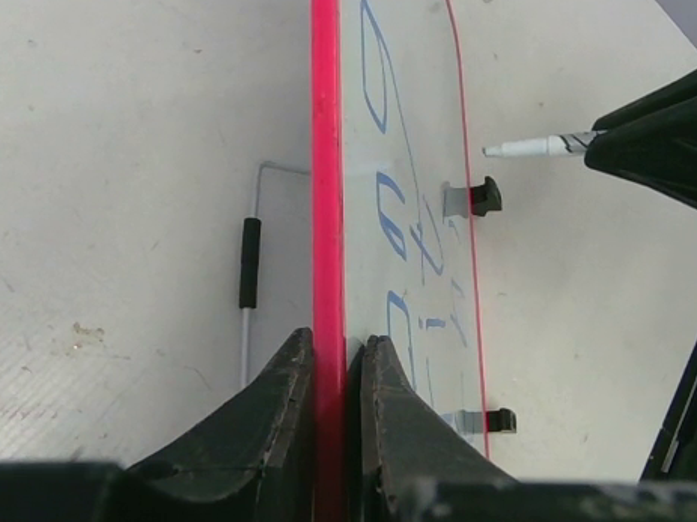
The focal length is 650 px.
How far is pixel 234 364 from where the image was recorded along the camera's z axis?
0.36 m

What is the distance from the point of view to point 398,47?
22.2 centimetres

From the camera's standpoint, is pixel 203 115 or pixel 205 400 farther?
pixel 203 115

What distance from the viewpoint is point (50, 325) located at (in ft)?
1.08

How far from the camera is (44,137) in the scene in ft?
1.16

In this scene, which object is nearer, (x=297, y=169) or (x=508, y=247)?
(x=297, y=169)

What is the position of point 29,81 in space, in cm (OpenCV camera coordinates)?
(-17.3, -9.7, 35.8)

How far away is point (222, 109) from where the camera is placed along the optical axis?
1.320 ft

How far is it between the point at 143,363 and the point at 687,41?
598 mm

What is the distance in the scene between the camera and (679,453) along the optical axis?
48.5 centimetres

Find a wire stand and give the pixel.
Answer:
[247,268]

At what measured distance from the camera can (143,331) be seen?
0.35 m

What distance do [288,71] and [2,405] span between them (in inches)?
10.18

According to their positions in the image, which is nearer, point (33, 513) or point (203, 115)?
point (33, 513)

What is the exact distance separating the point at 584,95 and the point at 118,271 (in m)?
0.41

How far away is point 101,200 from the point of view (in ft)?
1.17

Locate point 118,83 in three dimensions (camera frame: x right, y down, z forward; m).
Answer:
(-0.132, -0.102, 0.378)

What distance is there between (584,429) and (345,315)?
381 millimetres
